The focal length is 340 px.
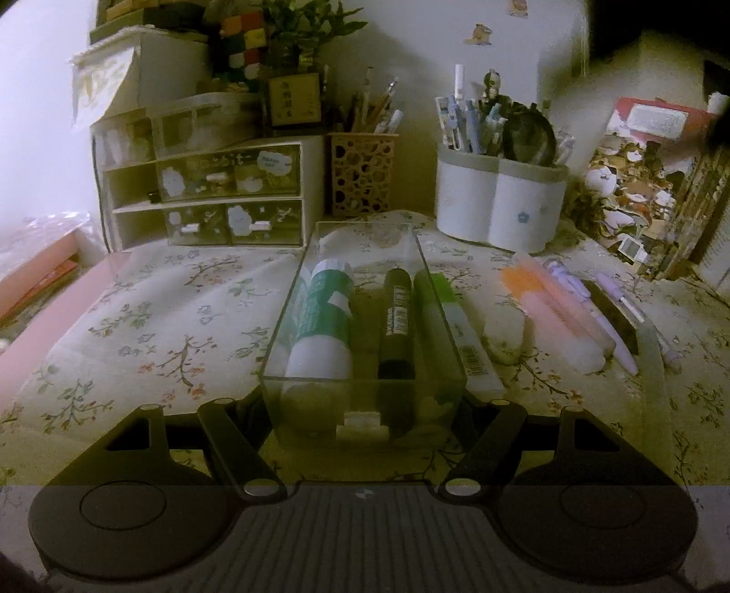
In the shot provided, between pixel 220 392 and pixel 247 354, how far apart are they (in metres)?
0.03

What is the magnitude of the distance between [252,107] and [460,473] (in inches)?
14.01

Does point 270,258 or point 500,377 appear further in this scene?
point 270,258

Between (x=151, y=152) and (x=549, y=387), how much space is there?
0.36m

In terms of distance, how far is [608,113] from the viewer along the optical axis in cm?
33.0

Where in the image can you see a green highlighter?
(431, 310)

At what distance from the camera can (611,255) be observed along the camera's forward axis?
0.995 ft

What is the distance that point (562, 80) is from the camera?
32.0 centimetres

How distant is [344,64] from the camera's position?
1.098ft

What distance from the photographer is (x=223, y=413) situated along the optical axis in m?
0.09

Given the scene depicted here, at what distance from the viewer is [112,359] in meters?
0.17

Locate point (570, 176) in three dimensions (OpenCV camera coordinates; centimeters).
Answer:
(28.2, -18.4, 38.7)

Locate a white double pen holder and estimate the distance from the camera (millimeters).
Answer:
(497, 201), 289 millimeters

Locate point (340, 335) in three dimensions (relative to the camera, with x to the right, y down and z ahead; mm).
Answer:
(-11, 12, 152)

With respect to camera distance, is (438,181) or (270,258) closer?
(270,258)

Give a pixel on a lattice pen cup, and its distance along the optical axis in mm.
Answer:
[363, 176], 357 mm

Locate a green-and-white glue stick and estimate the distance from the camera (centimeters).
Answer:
[326, 315], 16.1 centimeters

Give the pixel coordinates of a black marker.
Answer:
[396, 319]

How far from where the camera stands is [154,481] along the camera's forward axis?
5.5 cm

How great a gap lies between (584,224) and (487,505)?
430mm

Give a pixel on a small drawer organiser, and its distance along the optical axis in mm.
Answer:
(205,191), 273 mm

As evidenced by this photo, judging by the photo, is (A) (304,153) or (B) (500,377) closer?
(B) (500,377)

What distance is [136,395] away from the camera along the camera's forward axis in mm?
150
